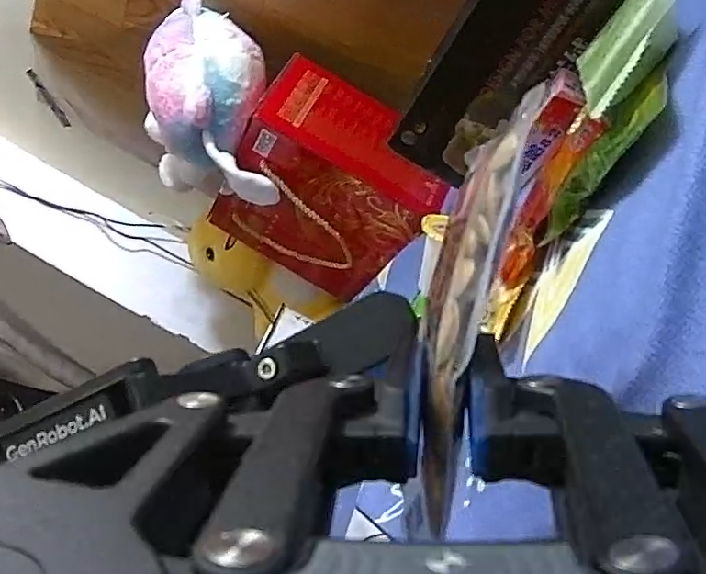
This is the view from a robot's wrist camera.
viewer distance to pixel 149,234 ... 41 in
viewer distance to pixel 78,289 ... 38 in
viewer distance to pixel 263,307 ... 31 in
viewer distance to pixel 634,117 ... 10 in
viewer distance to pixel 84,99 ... 33 in
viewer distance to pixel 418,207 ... 24 in
